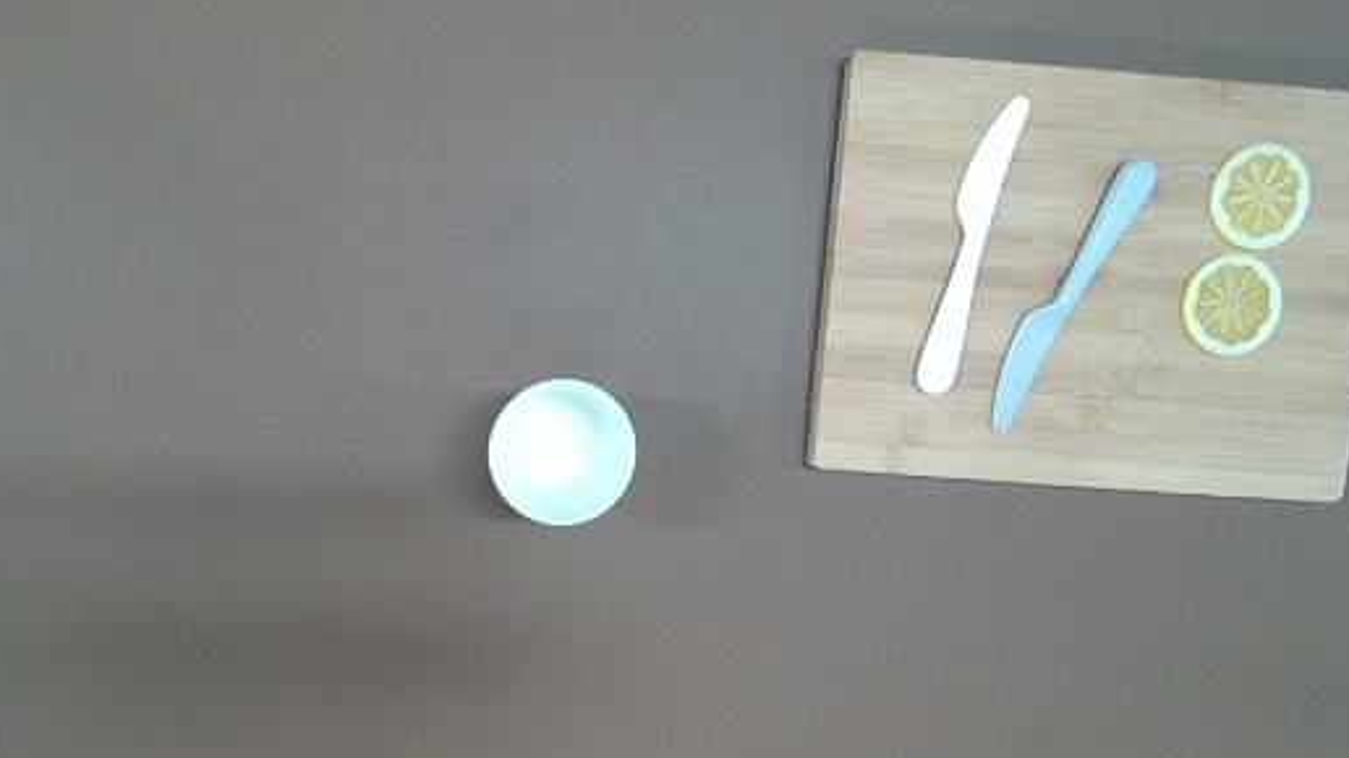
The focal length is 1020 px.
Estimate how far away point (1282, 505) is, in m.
0.625
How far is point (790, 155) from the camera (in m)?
0.589
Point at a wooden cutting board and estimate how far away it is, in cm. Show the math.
Pixel: (1133, 406)
Edges: (1092, 483), (1126, 74)
Span in the image = sqrt((1126 - 1092)**2 + (483 - 74)**2) = 410 px
Real span ~ 23.8 cm
Distance = focal length * real span / span in the image = 1020 * 23.8 / 410 = 59.2 cm
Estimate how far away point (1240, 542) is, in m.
0.627
